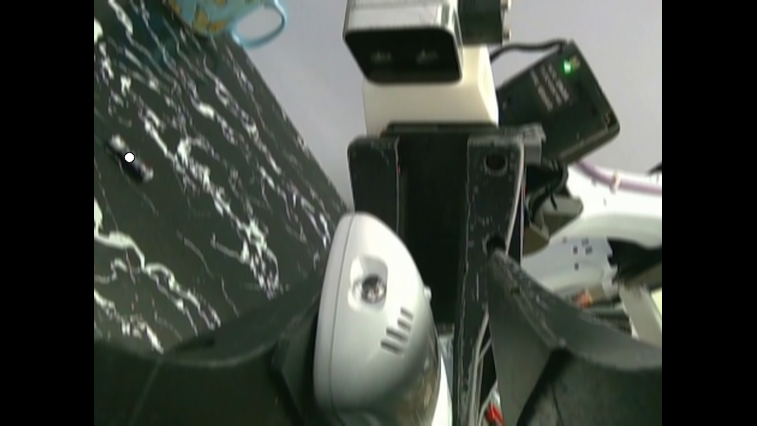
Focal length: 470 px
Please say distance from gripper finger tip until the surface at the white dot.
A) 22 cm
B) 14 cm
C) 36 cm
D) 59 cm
C) 36 cm
